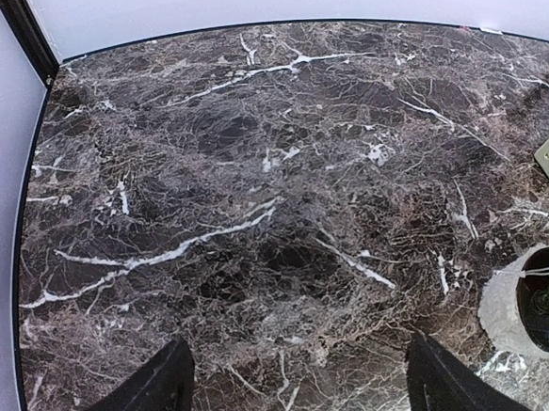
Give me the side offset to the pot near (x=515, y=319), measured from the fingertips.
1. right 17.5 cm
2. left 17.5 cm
1.
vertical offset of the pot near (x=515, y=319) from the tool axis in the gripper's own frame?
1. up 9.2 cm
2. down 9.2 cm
2.
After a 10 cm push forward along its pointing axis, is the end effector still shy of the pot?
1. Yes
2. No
2.
